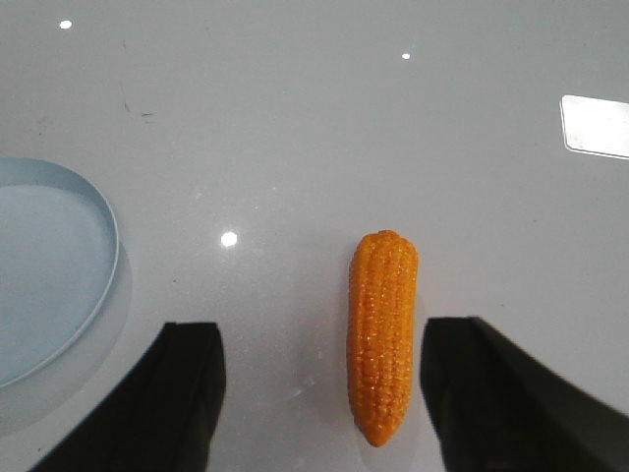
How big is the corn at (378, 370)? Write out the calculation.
True size ≈ 13.5 cm
Edge pixels: (375, 446), (385, 230)
Size in pixels = √((385 − 375)² + (446 − 230)²) = 216 px
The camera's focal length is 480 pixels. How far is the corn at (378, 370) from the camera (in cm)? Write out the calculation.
Distance = focal length × true size ÷ size in pixels = 480 × 13.5 ÷ 216 = 30.0 cm
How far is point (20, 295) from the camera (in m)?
0.345
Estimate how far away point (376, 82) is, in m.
0.477
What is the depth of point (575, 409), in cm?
7.1
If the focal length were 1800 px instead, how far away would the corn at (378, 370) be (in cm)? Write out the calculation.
Distance = focal length × true size ÷ size in pixels = 1800 × 13.5 ÷ 216 = 112.5 cm
